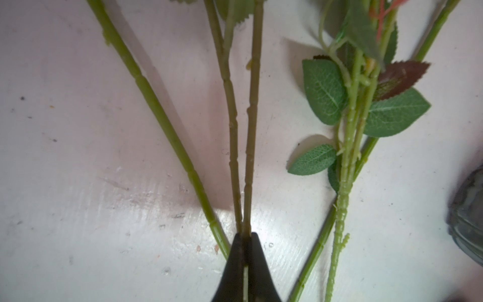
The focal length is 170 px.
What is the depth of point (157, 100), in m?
0.09
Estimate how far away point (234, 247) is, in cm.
8.1
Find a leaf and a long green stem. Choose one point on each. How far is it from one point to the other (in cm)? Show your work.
Leaf: at (317, 158), depth ≈ 11.3 cm
Long green stem: at (182, 152), depth ≈ 9.6 cm
Gap across the image ≈ 8.5 cm
Depth gap = 11.3 - 9.6 = 1.7 cm
Distance = √(gap across the image² + depth gap²) = √(8.5² + 1.7²) = 8.7 cm
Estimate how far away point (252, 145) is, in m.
0.11
